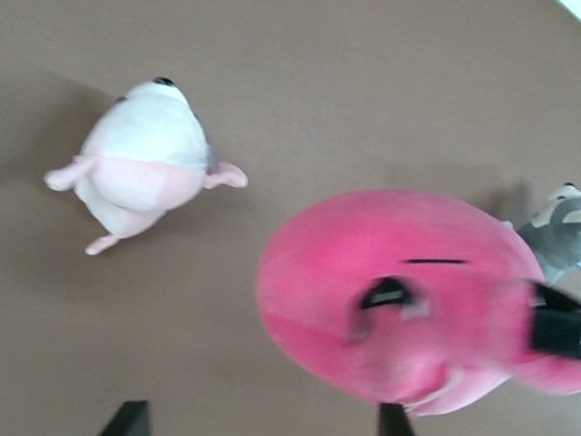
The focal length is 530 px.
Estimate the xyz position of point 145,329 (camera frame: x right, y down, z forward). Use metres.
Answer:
(-0.169, 0.131, 0.615)

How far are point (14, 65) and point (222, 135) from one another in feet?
0.724

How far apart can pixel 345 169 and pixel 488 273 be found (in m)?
0.364

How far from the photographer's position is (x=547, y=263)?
77.5 cm

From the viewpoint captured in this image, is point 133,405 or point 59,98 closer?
point 133,405

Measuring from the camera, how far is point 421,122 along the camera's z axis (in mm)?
755

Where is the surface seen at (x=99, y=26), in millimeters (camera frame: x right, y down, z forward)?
(-193, -193, 547)

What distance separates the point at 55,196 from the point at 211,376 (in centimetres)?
28.6

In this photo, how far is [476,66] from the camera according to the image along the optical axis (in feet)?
2.576

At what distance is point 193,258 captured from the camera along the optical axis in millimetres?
629

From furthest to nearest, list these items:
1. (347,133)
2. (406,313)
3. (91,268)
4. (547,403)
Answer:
1. (547,403)
2. (347,133)
3. (91,268)
4. (406,313)

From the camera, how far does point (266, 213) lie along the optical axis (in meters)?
0.665

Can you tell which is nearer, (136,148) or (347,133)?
(136,148)

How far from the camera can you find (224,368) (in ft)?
2.193

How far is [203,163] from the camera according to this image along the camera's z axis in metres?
0.479

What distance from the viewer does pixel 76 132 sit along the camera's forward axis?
1.809 ft

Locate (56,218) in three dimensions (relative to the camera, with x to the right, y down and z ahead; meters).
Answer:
(-0.243, 0.001, 0.555)

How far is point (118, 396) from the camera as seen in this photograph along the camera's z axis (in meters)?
0.612

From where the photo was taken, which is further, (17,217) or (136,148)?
(17,217)

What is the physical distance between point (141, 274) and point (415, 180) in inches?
15.89

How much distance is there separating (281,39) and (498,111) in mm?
380

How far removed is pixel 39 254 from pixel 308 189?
0.325 m

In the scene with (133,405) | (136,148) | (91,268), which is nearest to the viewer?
(133,405)
